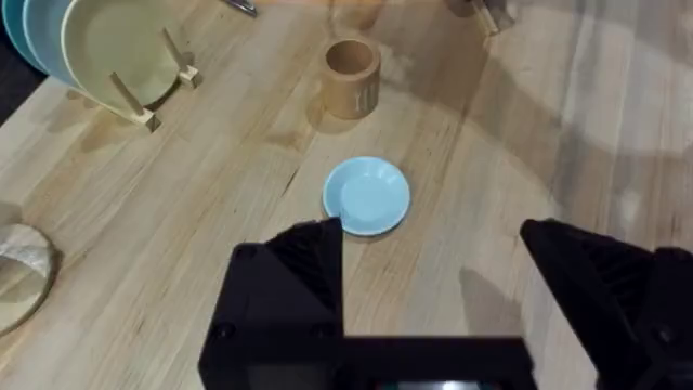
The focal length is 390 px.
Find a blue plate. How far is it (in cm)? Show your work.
Location: (368, 195)
Edge pixels: (322, 196), (409, 196)
Apparent size = 409 - 322 = 87 px
Actual size ≈ 7.9 cm
Distance = focal length × actual size / apparent size = 390 × 7.9 / 87 = 35.4 cm
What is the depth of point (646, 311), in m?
0.11
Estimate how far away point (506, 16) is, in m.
0.47
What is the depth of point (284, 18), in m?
0.47
